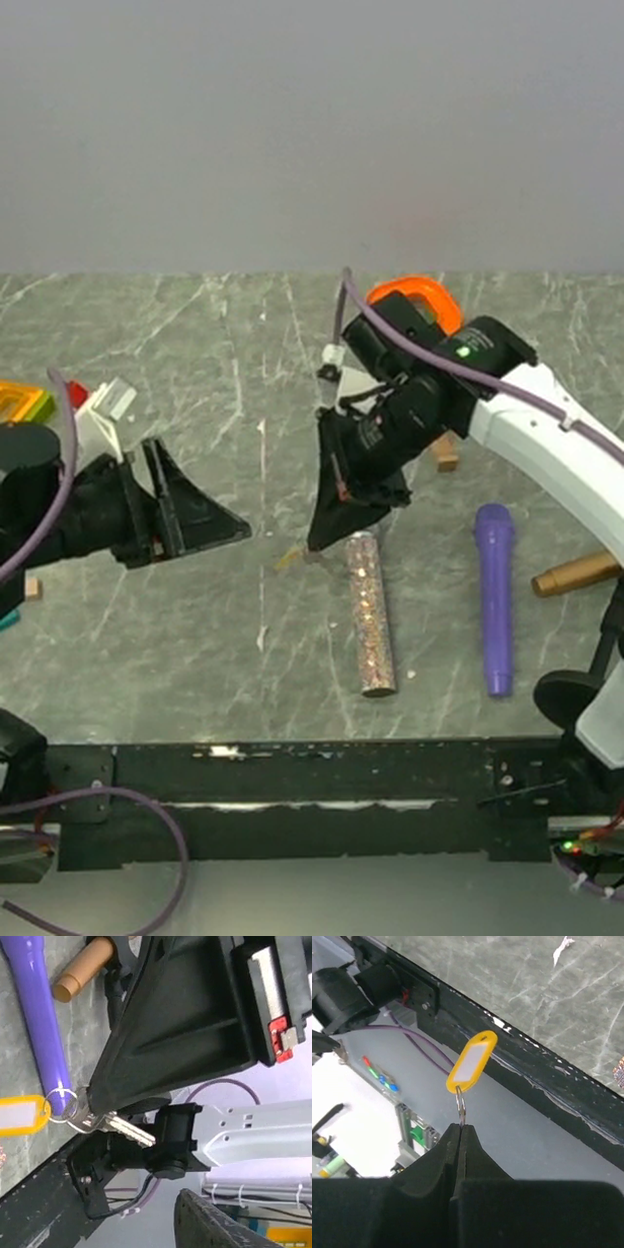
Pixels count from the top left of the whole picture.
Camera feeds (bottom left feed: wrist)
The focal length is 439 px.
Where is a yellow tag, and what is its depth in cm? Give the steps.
Position in the image: (5, 1115)
Edges: (5, 1098), (9, 1136)
Apparent size = √((9 - 5)² + (1136 - 1098)²) = 38 px
Actual size ≈ 2.0 cm
Depth = focal length × actual size / apparent size = 439 × 2.0 / 38 = 23.1 cm
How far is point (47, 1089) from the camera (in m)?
0.511
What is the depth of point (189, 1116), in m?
0.530
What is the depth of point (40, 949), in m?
0.465
